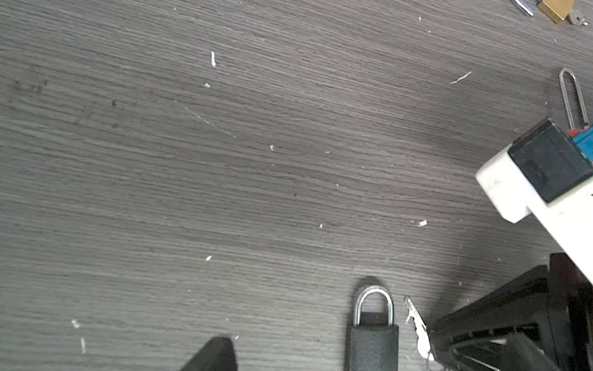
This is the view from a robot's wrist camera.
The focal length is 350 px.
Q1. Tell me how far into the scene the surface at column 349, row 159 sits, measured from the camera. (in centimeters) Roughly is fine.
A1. 24 centimetres

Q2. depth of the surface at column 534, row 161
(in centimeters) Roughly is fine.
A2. 14 centimetres

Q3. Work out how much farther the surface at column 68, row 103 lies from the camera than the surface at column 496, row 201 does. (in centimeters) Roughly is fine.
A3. 7 centimetres

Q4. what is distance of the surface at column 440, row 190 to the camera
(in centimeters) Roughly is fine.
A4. 24 centimetres

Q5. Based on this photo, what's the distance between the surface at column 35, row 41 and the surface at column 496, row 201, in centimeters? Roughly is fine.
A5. 28 centimetres

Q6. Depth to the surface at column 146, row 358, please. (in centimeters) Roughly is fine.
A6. 21 centimetres

